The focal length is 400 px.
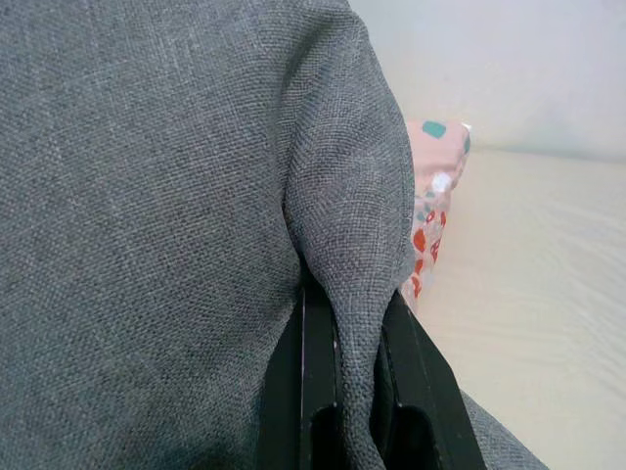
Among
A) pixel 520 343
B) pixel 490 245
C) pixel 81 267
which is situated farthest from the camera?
pixel 490 245

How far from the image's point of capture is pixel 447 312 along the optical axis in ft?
1.646

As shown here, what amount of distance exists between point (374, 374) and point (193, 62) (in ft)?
0.227

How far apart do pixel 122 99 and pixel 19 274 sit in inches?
1.42

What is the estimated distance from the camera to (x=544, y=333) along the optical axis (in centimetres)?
47.9

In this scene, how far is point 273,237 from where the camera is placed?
3.46 inches

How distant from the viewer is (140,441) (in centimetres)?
7.7

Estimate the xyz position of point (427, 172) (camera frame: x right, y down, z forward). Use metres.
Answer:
(0.148, -0.077, 0.518)

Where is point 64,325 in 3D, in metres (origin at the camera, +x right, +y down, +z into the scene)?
(-0.044, 0.016, 0.070)

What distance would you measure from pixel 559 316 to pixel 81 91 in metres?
0.569

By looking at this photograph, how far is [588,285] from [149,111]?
629 millimetres

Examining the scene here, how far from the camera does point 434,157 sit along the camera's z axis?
1.729 ft

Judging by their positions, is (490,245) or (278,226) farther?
(490,245)

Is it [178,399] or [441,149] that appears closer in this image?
[178,399]

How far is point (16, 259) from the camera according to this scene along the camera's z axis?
69mm

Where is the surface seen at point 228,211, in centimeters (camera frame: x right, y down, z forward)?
(-1.7, -0.4, 7.9)

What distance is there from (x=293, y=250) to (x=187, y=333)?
2.9 centimetres

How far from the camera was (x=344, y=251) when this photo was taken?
0.266ft

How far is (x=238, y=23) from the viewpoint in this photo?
0.269 ft

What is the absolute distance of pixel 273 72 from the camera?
0.277 feet

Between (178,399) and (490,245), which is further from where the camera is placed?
(490,245)

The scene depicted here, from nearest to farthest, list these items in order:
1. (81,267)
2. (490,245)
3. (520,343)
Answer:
(81,267) < (520,343) < (490,245)
